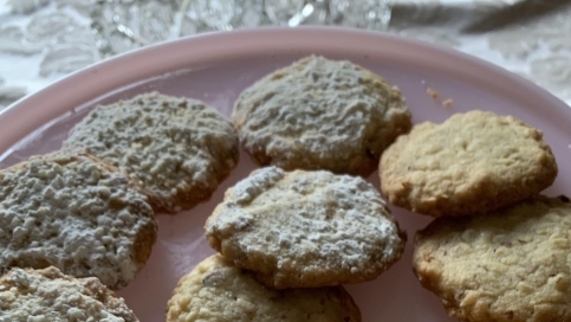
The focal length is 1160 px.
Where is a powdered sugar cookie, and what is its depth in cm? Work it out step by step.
Pixel: (306, 229)
Edge pixels: (207, 221), (403, 238)
Size in the image = sqrt((403 - 207)^2 + (238 - 221)^2) = 197 px
Real size ≈ 6.5 cm
Depth = focal length * real size / size in the image = 1160 * 6.5 / 197 = 38.3 cm
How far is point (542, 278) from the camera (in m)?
0.373
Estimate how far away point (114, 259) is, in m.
0.390
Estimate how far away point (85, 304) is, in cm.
37.4
